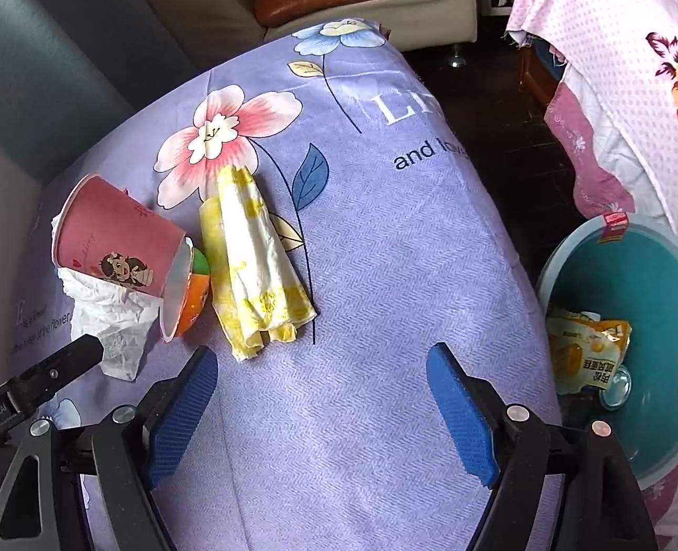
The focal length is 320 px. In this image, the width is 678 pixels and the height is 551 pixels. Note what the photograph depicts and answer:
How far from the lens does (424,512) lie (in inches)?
5.17

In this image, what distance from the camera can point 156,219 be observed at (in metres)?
0.19

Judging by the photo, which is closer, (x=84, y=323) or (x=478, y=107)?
(x=84, y=323)

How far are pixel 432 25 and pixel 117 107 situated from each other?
0.85 meters

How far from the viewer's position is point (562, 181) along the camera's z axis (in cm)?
67.7

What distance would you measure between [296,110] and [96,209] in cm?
18.8

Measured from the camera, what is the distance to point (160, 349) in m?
0.21

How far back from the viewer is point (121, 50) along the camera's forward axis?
1.391ft

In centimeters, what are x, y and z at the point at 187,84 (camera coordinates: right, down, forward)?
(-20.3, -25.9, 34.7)

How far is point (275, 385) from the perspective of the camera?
0.586 ft

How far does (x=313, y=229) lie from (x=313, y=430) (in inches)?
4.89

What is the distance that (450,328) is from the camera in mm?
165

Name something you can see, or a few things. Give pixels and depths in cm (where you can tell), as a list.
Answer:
- pink cup (117, 237): 16.9 cm
- folded yellow-and-white napkin (253, 263): 18.5 cm
- teal basin (667, 321)
- pink flowered cloth (667, 111)
- yellow snack wrapper (584, 347): 26.7 cm

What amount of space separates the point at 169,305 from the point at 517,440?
0.665 ft

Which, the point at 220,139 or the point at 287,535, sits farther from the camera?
the point at 220,139

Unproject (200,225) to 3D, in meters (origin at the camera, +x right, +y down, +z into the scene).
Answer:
(-0.106, -0.038, 0.229)

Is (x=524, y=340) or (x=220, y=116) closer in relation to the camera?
(x=524, y=340)

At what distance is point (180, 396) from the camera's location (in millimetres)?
82
